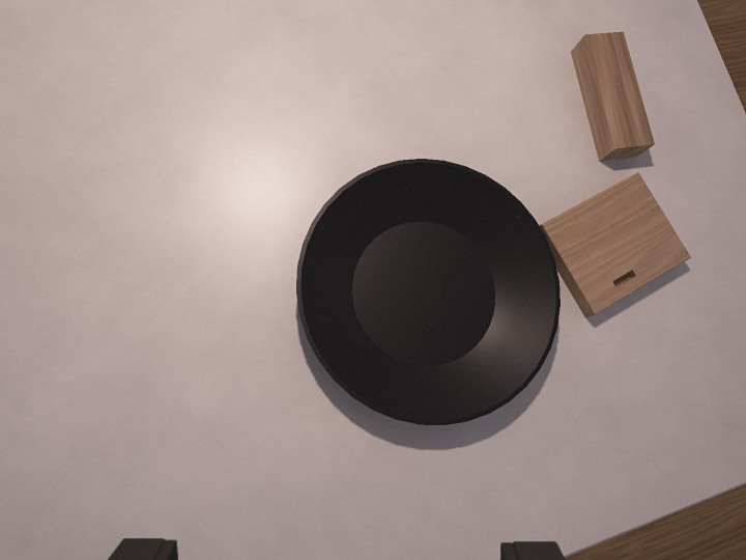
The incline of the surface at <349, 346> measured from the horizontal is 31 degrees.
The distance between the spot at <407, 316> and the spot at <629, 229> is 17.9cm.
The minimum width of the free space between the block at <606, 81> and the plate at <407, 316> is 8.8cm.
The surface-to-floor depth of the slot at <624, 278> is 0.7cm.
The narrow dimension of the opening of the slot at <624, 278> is 0.5cm.
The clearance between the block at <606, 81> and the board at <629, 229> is 1.7cm.
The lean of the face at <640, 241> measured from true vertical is 90 degrees.
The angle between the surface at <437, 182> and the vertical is 57 degrees.
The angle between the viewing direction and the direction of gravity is 16 degrees.
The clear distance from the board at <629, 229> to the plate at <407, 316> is 1.3cm.
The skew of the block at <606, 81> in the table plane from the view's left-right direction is 80 degrees.
